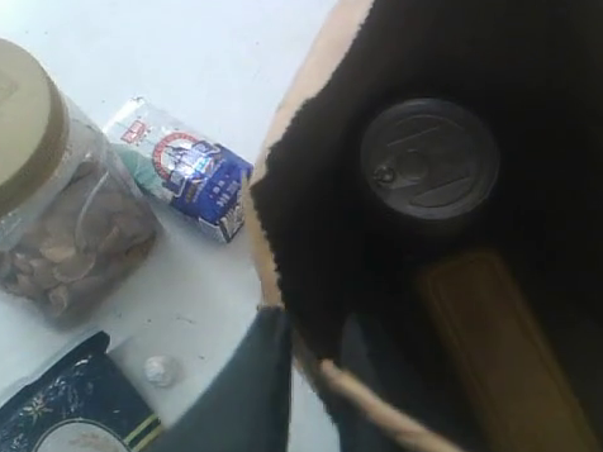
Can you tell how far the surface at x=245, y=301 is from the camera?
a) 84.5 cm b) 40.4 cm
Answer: b
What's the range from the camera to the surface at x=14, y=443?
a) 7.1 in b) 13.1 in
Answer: b
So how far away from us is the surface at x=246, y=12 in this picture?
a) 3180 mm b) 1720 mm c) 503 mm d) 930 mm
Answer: c
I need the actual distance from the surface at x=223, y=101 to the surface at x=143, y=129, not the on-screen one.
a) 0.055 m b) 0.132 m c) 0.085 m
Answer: c
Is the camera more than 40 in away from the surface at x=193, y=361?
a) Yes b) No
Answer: b
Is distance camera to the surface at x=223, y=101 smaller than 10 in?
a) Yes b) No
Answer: b
